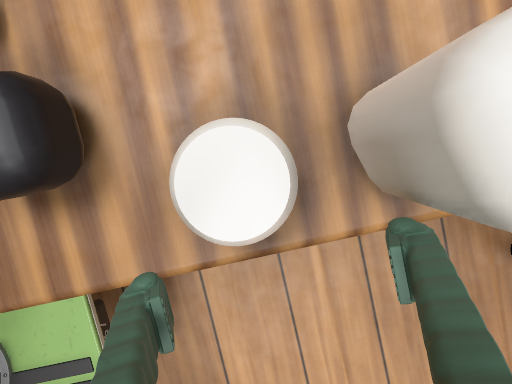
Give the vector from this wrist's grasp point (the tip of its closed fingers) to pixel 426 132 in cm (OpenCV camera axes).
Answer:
(5.9, -7.9, -7.8)

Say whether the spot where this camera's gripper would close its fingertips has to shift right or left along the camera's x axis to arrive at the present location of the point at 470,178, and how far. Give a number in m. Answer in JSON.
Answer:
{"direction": "right", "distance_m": 0.070}

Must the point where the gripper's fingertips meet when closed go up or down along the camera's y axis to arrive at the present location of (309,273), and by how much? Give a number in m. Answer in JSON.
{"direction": "down", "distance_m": 0.207}

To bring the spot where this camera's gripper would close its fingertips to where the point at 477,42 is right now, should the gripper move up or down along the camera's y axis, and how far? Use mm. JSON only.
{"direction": "up", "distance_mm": 107}

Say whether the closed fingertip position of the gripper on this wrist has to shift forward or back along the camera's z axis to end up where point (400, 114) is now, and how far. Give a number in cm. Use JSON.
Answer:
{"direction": "back", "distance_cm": 5.6}

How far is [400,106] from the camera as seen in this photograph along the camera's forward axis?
169 millimetres

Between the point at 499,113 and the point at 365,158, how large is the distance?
144 mm

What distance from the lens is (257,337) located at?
1.153 m

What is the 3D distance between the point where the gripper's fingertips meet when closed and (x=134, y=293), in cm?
8.8

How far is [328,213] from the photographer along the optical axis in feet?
1.036

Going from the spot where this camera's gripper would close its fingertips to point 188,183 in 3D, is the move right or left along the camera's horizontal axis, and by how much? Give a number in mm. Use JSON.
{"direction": "left", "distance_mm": 58}

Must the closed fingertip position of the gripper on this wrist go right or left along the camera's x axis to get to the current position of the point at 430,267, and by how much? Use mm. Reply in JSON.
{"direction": "right", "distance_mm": 61}

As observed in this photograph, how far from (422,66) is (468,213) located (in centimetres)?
7.0

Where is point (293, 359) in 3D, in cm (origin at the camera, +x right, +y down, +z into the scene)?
(12.4, 55.2, 115.8)

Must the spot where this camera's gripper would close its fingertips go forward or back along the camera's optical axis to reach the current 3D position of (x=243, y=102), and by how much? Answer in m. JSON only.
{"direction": "forward", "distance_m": 0.080}

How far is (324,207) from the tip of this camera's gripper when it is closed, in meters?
0.108

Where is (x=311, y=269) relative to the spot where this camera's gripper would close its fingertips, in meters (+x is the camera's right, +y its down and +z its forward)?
(0.164, 0.194, 0.896)

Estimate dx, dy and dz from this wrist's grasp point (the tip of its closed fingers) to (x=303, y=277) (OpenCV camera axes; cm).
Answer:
(13.9, 22.1, 89.9)

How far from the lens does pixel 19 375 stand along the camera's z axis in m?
0.624
